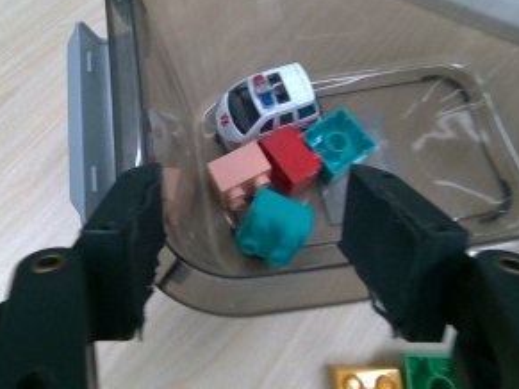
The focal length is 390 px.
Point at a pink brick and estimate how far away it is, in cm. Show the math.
Position in the image: (241, 175)
Edges: (217, 190), (268, 164)
Apparent size = √((268 − 217)² + (190 − 164)²) = 57 px
Actual size ≈ 3.2 cm
Depth = focal length × actual size / apparent size = 390 × 3.2 / 57 = 21.9 cm
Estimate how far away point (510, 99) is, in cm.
26.0
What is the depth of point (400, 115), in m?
0.259
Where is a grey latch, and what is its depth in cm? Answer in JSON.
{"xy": [86, 129], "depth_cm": 14.7}
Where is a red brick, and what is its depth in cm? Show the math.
Position in the image: (289, 157)
Edges: (271, 170), (311, 150)
Apparent size = √((311 − 271)² + (170 − 150)²) = 45 px
Actual size ≈ 2.5 cm
Depth = focal length × actual size / apparent size = 390 × 2.5 / 45 = 21.7 cm
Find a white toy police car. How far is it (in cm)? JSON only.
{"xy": [270, 99], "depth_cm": 22.3}
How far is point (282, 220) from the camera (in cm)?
20.6
